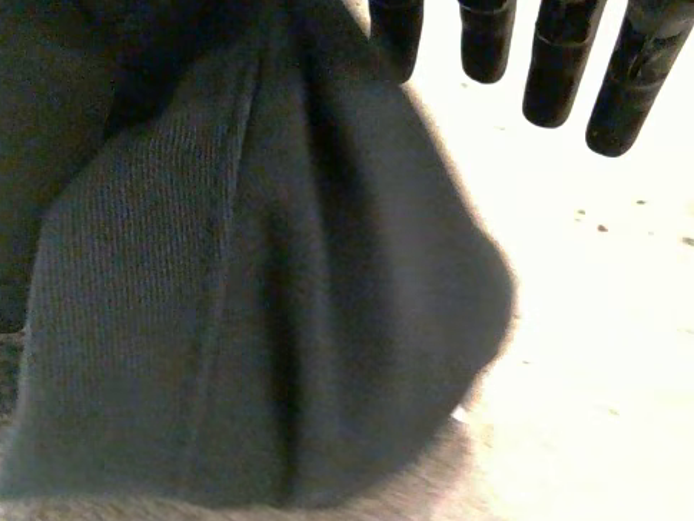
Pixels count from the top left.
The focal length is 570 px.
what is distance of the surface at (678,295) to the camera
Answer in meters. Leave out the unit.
0.484
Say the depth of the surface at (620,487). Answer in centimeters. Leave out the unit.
49.7
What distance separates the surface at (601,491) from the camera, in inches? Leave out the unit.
19.8
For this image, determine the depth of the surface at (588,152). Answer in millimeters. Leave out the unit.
513
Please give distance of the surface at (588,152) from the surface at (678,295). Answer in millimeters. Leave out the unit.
152
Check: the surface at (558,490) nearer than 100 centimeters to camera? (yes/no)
Yes.
